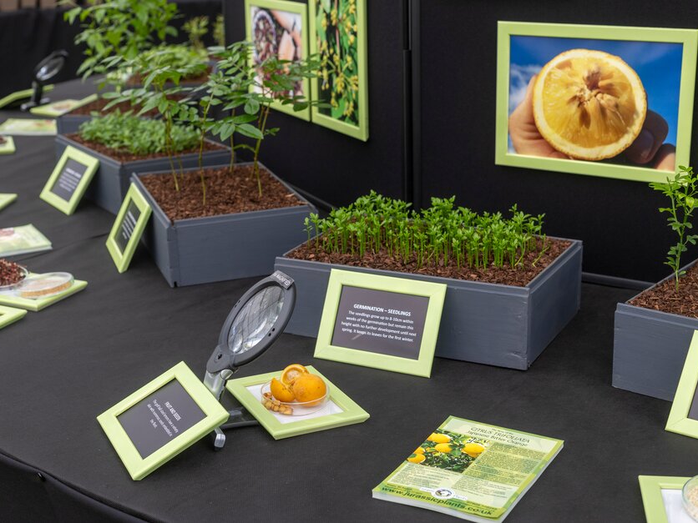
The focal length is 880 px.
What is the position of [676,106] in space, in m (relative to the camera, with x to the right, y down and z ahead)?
(0.86, -0.41, 2.32)

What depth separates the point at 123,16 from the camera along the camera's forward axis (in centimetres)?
402

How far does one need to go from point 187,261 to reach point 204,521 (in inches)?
47.2

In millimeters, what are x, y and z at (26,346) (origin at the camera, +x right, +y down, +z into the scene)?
(-843, 222, 2295)

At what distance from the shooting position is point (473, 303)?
2.09 metres

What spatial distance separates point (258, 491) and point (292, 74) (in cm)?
146

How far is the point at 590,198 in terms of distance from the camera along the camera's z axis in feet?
8.45

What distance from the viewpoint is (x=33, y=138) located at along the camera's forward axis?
4.37 m

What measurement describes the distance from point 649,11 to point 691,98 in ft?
0.83

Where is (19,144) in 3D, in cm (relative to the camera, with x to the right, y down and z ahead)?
(-160, -57, 427)

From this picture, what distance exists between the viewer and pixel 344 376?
208cm

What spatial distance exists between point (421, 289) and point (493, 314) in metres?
0.18

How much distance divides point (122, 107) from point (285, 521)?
10.2ft

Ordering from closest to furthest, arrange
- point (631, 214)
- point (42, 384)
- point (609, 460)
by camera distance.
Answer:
1. point (609, 460)
2. point (42, 384)
3. point (631, 214)

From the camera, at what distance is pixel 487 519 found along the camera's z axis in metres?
1.53

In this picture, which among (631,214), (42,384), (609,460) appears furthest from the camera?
(631,214)

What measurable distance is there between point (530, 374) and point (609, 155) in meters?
0.75

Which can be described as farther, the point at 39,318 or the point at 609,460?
the point at 39,318

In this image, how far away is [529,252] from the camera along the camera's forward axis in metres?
2.27

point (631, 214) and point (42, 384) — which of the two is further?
point (631, 214)

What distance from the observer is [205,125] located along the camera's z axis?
273 cm

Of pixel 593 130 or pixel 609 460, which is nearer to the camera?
pixel 609 460

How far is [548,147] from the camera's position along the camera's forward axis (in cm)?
258
